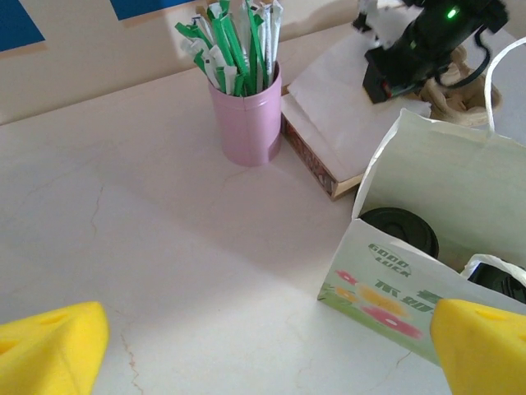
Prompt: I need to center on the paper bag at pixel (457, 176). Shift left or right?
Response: Right.

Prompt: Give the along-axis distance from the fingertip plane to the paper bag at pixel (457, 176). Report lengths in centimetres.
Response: 20.1 cm.

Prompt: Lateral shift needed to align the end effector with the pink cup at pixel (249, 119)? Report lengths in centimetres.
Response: Left by 2.4 cm.

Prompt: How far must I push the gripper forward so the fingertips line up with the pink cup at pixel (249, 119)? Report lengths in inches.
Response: 15.2 in.

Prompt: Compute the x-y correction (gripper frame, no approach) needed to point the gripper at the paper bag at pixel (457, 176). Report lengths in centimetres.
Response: Right by 17.2 cm, down by 3.7 cm.

